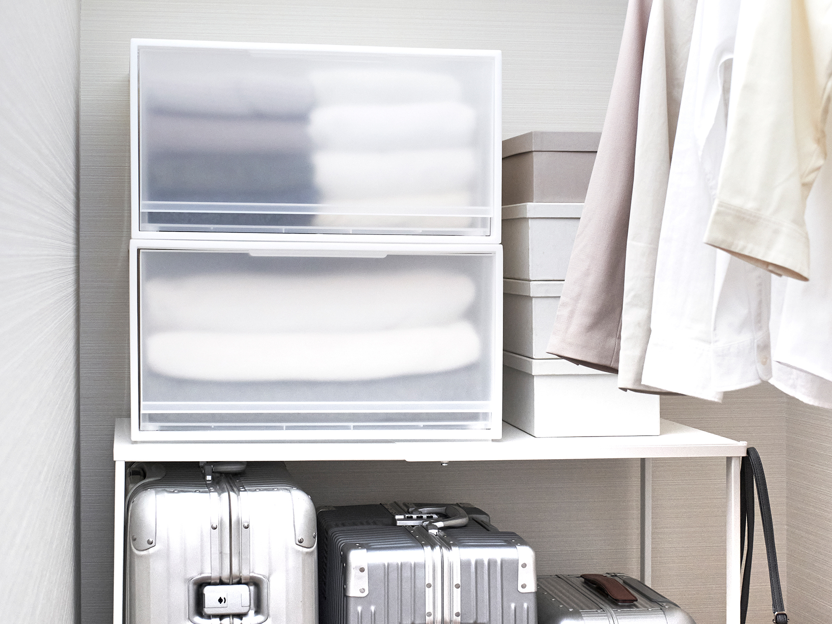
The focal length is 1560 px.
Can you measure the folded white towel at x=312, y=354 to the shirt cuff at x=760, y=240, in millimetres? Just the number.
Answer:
725
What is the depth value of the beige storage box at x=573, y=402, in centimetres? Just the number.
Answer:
201.0
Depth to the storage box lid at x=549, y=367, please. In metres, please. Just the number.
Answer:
2.011
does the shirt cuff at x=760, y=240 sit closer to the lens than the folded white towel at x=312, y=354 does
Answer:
Yes.
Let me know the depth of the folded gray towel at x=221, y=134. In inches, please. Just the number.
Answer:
75.0
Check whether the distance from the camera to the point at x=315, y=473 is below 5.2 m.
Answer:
Yes.
